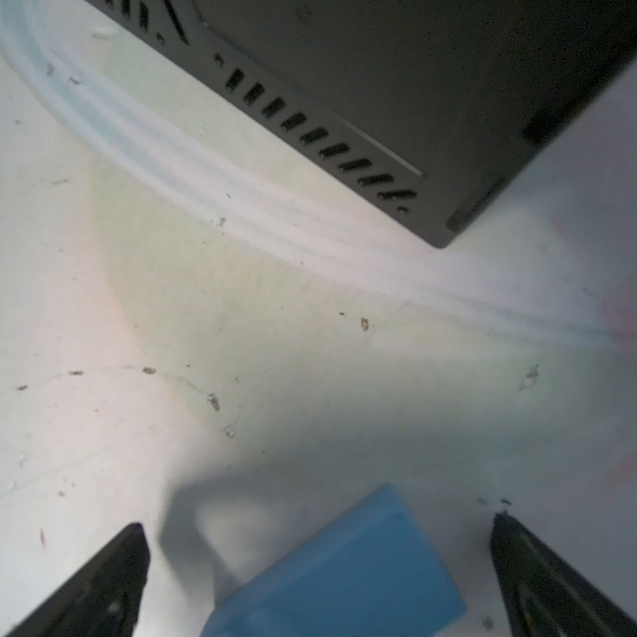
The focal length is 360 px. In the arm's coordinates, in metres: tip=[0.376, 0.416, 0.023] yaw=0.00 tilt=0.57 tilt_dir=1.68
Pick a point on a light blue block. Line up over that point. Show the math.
Light blue block: pixel (363, 582)
Where the gripper would land: (323, 531)
Error right in the image ≈ 0.010 m
Error up in the image ≈ -0.009 m
Image right, in the arm's axes = (cos(yaw), sin(yaw)) = (cos(0.00), sin(0.00)) = (1.000, 0.000)
Image up, in the arm's axes = (-sin(yaw), cos(yaw)) = (0.000, 1.000)
Move = error right · image right + error up · image up = 0.010 · (1.000, 0.000) + (-0.009) · (0.000, 1.000) = (0.010, -0.009) m
New position = tip + move = (0.376, 0.416) + (0.010, -0.009) = (0.386, 0.407) m
Length of the move = √(0.010² + (-0.009)²) = 0.013 m
Already lined up (within 0.02 m)? 0.013 < 0.02, so yes
